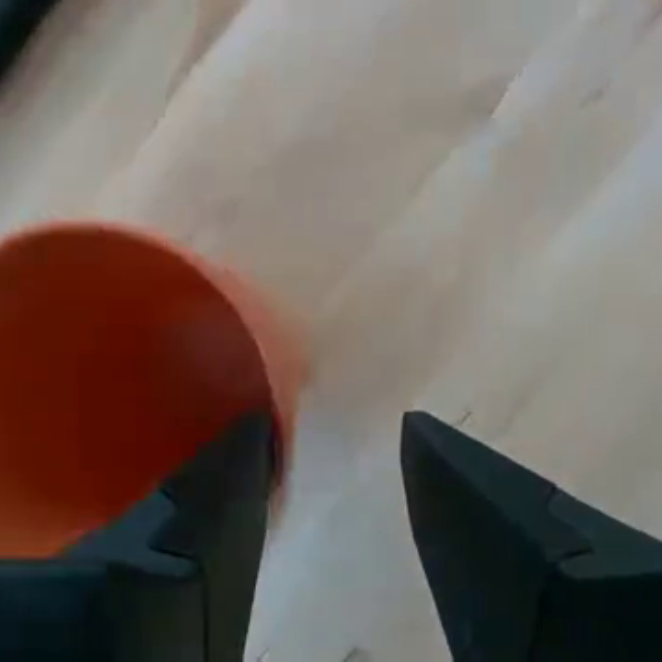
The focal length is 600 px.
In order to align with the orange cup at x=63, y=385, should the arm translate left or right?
left
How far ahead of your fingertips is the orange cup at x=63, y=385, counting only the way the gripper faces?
approximately 3.7 cm
